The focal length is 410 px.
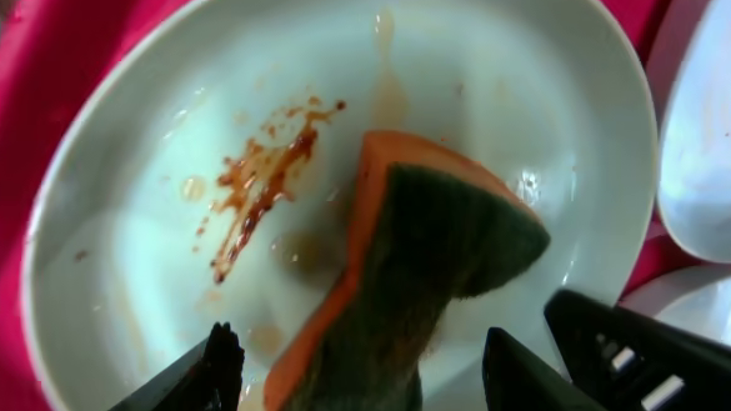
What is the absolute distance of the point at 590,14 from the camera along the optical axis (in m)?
0.102

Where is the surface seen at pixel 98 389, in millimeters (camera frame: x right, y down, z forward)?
(-77, 53, 114)

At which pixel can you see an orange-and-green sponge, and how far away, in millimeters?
[424, 256], 101 millimeters

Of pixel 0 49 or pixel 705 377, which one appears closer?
pixel 0 49

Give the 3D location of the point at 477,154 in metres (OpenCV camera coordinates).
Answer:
(0.036, -0.016, 0.130)

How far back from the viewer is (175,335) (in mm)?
122

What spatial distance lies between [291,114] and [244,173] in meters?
0.020

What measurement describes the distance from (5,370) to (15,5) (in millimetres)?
95

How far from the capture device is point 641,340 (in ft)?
0.453

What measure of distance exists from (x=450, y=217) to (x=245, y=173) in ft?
0.181

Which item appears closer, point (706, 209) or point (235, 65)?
point (235, 65)

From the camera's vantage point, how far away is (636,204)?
137 mm

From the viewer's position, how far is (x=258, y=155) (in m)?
0.108

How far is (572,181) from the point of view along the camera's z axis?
0.141 metres

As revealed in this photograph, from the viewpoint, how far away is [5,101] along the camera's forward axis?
0.081m

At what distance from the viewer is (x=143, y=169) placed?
0.100 m

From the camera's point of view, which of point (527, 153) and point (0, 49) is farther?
point (527, 153)

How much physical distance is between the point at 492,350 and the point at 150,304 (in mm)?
94
